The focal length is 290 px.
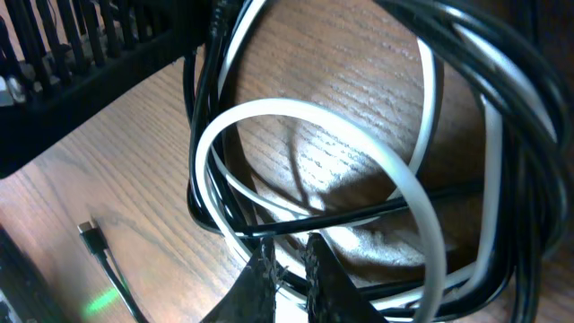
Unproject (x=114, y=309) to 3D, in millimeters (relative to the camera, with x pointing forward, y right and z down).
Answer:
(233, -137, 120)

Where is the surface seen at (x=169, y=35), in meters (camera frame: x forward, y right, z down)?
(0.101, -0.040, -0.043)

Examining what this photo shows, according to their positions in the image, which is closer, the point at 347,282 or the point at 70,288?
the point at 347,282

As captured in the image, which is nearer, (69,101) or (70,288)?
(69,101)

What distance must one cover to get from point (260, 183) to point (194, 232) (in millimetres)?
57

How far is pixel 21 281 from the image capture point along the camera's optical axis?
312 mm

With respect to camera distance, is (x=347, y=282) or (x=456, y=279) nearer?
(x=347, y=282)

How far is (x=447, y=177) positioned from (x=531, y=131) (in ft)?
0.084

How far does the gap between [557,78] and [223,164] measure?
11.0cm

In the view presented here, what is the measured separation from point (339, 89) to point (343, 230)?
0.168 feet

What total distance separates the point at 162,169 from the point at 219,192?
0.050 m

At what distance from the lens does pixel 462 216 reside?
87 millimetres

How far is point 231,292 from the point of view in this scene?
0.206ft

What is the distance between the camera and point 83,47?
3.27 inches

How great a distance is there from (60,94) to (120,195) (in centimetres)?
12.6

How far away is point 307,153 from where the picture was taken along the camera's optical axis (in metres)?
0.110

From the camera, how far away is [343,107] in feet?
0.323

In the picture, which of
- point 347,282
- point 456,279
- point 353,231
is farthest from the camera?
point 353,231

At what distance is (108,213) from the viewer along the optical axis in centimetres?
20.3

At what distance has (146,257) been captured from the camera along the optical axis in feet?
0.617

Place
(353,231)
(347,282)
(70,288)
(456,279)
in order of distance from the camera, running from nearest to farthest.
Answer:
(347,282), (456,279), (353,231), (70,288)

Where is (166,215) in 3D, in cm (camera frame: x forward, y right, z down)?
(16.6, -6.7, 3.2)

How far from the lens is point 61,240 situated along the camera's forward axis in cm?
26.2
